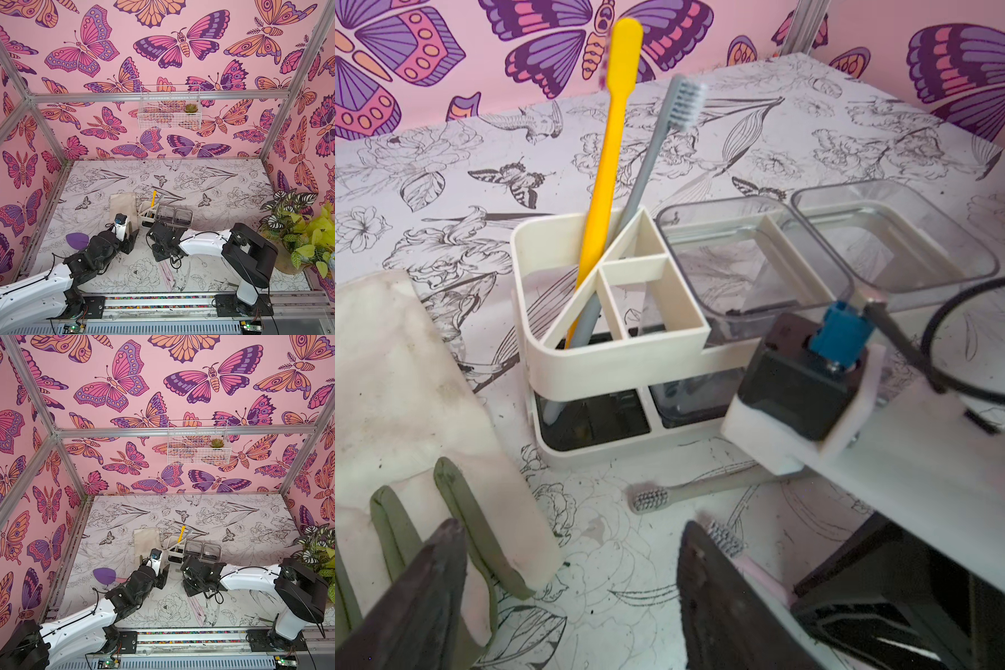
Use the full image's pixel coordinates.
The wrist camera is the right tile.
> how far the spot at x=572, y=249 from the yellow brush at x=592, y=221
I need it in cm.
2.2 cm
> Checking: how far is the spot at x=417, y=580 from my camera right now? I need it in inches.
2.5 in
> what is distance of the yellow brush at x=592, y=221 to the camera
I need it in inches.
7.1 in
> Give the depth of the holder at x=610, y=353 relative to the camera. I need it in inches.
5.5 in
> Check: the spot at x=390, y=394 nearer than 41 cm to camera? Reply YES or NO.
YES
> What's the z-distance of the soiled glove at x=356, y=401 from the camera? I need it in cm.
19.5 cm
